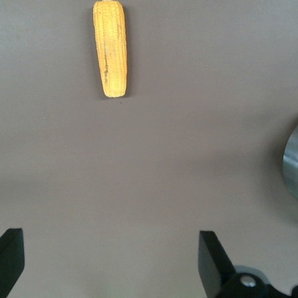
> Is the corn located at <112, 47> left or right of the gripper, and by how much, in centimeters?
Left: 2.0 cm
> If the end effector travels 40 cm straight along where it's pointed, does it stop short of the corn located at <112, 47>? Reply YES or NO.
NO
